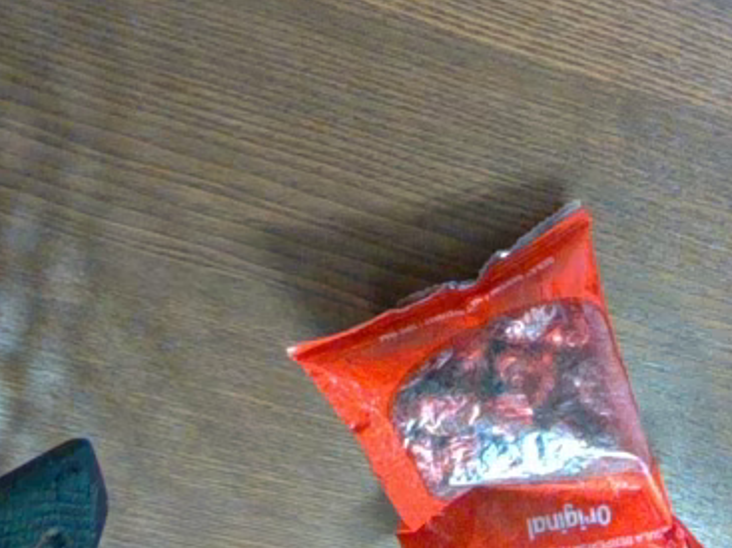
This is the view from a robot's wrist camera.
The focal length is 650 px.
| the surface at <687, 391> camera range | 25 centimeters. |
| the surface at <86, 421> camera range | 26 centimeters. |
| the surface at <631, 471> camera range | 22 centimeters. |
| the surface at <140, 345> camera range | 25 centimeters. |
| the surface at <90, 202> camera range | 24 centimeters. |
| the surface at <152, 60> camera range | 23 centimeters. |
